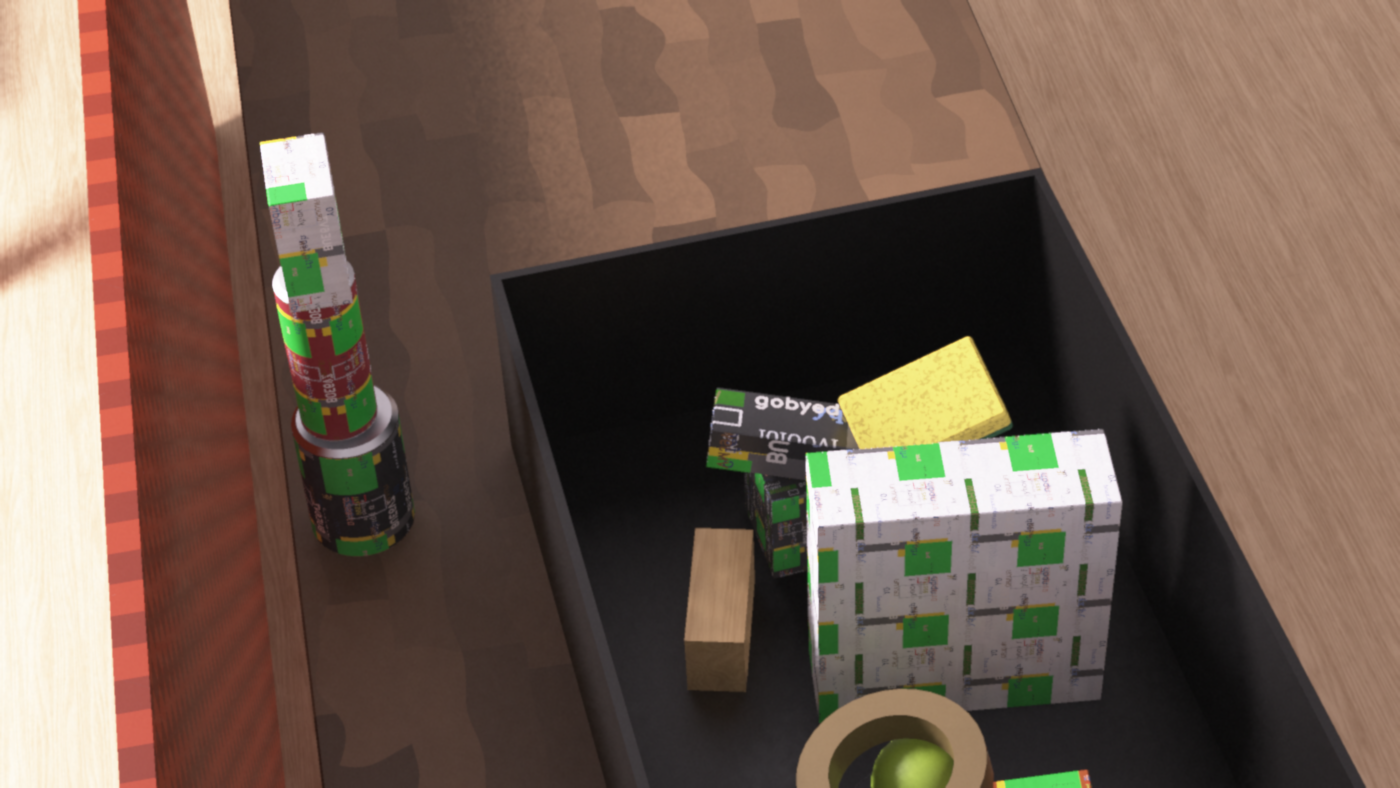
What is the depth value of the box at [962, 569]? 1.69 m
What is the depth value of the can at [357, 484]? 1.86 m
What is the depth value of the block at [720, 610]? 1.80 m
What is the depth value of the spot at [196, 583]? 1.94 m
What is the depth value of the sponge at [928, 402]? 1.78 m
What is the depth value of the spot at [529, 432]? 1.80 m
